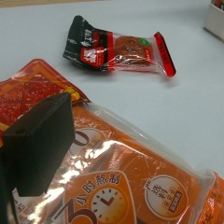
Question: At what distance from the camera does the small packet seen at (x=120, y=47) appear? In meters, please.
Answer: 0.294 m.

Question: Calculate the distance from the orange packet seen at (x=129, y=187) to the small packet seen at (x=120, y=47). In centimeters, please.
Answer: 20.3 cm.

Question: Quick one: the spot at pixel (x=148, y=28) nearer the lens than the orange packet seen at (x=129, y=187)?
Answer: Nope.

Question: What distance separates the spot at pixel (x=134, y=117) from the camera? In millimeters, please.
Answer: 235 mm.

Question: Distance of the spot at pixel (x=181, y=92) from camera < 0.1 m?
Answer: Nope.

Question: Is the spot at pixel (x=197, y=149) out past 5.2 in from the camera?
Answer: Yep.

